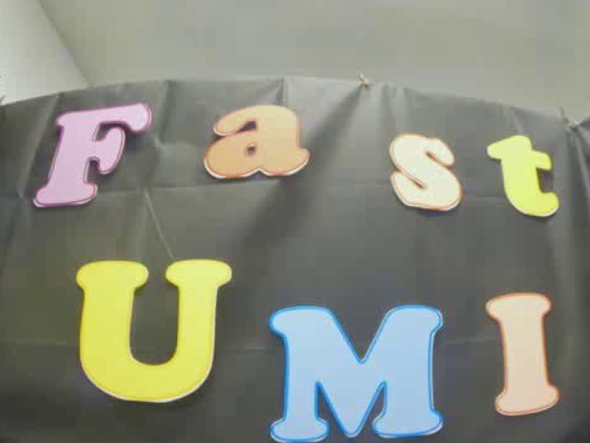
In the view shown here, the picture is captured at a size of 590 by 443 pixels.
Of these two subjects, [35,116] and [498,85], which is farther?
[498,85]

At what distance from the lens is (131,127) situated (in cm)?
101.5

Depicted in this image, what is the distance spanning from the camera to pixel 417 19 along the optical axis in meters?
2.189

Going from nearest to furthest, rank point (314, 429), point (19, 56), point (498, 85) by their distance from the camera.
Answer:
point (314, 429)
point (19, 56)
point (498, 85)

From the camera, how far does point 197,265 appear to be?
32.79 inches

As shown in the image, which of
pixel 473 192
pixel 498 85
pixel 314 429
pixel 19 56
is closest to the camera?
pixel 314 429

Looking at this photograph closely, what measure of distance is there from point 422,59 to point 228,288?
7.881 ft

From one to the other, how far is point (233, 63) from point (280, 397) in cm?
270.3

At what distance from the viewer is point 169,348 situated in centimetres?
76.6

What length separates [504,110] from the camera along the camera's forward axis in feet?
3.592

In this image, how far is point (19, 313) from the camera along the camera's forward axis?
2.455 feet

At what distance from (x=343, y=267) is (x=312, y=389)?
0.995 ft

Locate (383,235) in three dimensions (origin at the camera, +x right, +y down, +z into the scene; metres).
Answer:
(0.200, 0.031, 0.891)

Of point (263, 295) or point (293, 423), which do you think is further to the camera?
point (263, 295)

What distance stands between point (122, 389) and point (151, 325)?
0.562 ft

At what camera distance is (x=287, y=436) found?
2.281 ft

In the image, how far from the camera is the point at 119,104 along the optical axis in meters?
1.057

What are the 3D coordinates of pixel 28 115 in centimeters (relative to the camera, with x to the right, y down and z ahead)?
(-80.7, -42.6, 99.9)

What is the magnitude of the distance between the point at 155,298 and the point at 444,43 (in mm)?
2516

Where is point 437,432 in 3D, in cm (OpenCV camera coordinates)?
(30.6, 48.9, 68.8)

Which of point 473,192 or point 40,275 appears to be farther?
point 473,192

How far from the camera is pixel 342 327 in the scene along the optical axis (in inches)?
31.37

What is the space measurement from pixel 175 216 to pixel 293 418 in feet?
1.873
